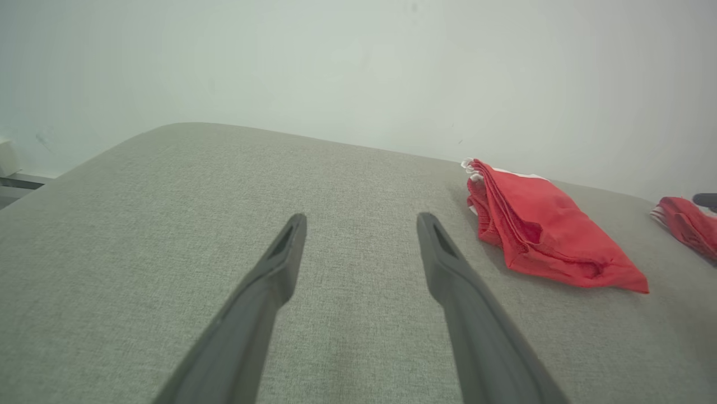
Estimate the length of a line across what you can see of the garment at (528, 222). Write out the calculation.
Physical span ≈ 18.6 cm
Endpoints: (466, 160), (594, 287)
Apparent span = √((594 − 466)² + (287 − 160)²) = 180 px
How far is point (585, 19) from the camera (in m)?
0.529
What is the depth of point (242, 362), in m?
0.060
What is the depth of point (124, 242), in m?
0.221
